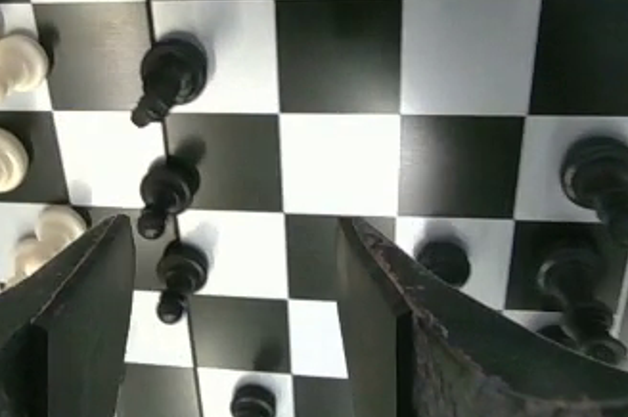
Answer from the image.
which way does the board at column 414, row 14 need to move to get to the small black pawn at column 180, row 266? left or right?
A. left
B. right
A
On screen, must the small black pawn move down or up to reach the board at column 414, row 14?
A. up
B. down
A
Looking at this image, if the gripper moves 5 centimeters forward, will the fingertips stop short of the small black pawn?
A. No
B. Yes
A
